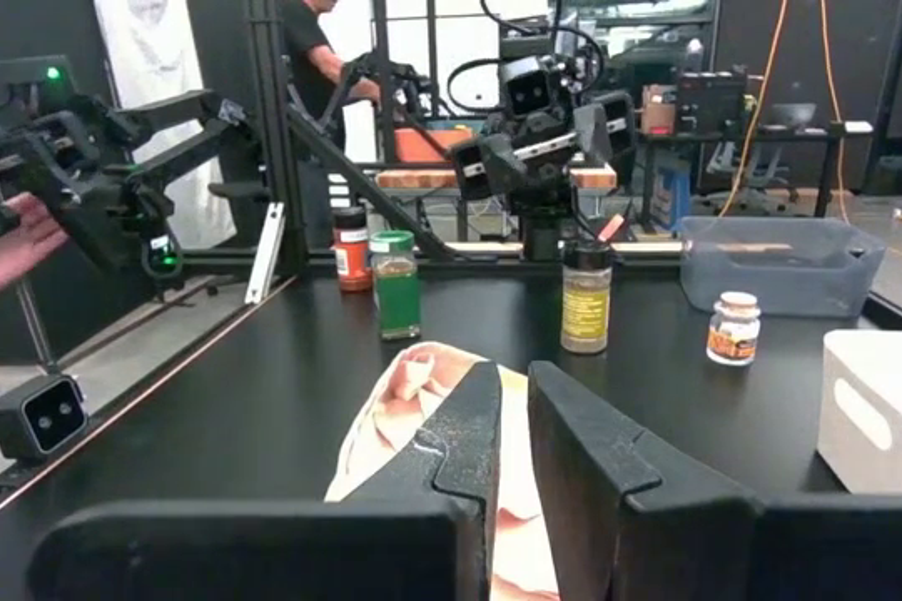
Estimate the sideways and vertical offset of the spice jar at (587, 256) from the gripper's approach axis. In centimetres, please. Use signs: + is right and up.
10, -9

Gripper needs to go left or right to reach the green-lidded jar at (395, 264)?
left

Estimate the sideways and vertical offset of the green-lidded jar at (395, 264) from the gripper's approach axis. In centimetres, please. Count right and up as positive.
-9, -11

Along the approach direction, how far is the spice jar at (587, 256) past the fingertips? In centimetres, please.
39

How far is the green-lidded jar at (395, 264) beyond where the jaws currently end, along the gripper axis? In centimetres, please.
43

